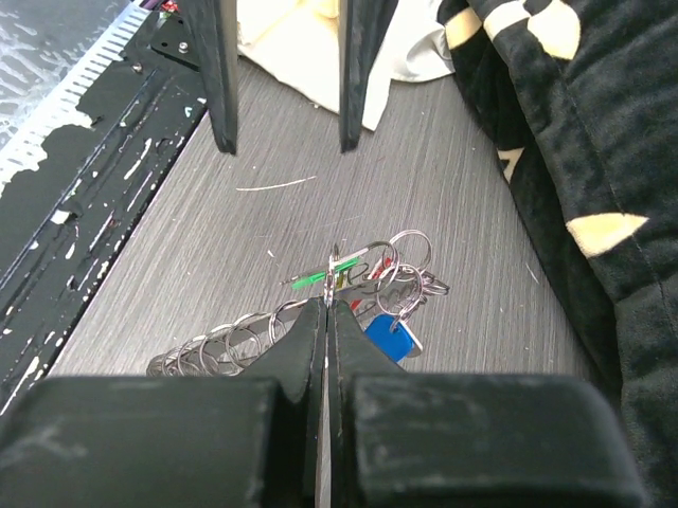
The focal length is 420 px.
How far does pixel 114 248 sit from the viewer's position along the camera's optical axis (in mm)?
345

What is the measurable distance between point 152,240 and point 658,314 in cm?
40.3

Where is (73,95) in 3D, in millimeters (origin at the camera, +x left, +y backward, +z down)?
(246, -390, -155)

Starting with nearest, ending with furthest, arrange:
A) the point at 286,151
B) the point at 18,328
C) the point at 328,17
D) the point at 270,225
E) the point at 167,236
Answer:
1. the point at 18,328
2. the point at 167,236
3. the point at 270,225
4. the point at 286,151
5. the point at 328,17

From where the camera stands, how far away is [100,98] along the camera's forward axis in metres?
0.40

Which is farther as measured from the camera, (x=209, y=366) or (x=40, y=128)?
(x=40, y=128)

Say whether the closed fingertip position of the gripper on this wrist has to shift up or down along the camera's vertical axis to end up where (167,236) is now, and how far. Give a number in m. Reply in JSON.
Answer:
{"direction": "up", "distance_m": 0.037}

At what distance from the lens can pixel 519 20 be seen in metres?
0.40

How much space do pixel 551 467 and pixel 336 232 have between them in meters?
0.37

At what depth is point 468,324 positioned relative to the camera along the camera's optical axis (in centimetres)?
39.3

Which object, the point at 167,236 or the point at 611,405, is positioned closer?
the point at 167,236

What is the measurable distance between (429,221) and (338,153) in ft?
0.39

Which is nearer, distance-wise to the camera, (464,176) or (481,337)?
(481,337)

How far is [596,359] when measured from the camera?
37.6cm

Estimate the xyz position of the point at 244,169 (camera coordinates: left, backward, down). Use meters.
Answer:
(0.087, -0.405, -0.087)

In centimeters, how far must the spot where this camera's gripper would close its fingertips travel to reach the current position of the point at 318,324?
3.4

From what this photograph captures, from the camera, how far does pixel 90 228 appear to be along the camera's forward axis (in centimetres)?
34.6

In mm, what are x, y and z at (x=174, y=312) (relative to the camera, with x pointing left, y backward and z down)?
(129, -335, 44)

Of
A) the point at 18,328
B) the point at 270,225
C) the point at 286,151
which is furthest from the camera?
the point at 286,151

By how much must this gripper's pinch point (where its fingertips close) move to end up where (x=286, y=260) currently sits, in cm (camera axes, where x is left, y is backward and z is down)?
(4.0, -22.7, -1.6)

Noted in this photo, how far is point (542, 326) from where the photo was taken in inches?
16.19

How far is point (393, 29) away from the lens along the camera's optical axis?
475mm

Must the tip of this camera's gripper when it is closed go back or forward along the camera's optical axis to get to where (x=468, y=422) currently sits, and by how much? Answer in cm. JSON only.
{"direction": "back", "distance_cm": 11.7}

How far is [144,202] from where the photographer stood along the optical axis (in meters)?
0.37

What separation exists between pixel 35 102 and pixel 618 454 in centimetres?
48.3

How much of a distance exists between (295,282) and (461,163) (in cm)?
24.8
